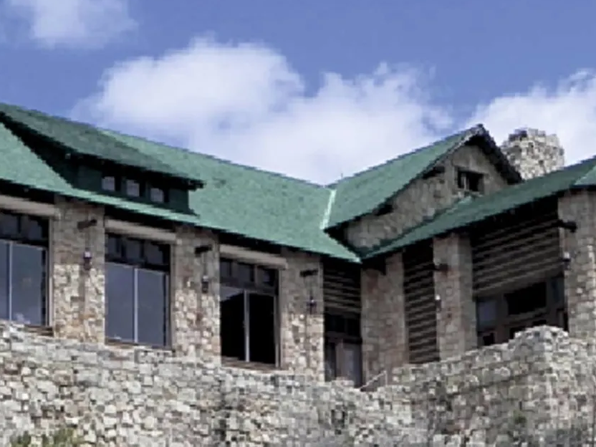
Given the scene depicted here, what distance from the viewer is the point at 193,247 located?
114ft

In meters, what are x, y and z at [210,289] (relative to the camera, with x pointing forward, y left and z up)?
(34.71, 1.75, -1.33)

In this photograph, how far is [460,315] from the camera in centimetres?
3599

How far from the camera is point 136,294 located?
33.8m

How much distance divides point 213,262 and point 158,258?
3.96ft

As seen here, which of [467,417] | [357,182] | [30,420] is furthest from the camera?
[357,182]

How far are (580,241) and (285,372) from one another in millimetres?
6381

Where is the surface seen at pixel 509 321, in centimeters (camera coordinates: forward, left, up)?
(3557, -438, -202)

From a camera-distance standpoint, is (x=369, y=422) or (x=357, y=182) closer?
(x=369, y=422)

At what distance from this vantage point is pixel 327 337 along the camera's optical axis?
37.3m

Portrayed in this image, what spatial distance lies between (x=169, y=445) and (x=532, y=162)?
1845 centimetres

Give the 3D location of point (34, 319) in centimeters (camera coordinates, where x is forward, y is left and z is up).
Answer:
(3203, 489, -178)

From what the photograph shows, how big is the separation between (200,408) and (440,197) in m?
13.3

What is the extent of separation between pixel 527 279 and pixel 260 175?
790 centimetres

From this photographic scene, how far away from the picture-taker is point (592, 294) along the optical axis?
3352 centimetres

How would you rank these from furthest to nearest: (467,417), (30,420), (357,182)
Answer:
1. (357,182)
2. (467,417)
3. (30,420)

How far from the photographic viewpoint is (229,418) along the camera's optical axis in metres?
28.3

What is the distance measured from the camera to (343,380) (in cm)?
3475

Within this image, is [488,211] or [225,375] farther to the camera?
[488,211]

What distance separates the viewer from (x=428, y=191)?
3987 cm

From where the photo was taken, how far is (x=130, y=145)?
37515mm

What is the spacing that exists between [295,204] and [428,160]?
3.36 m

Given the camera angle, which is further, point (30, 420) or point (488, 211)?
point (488, 211)
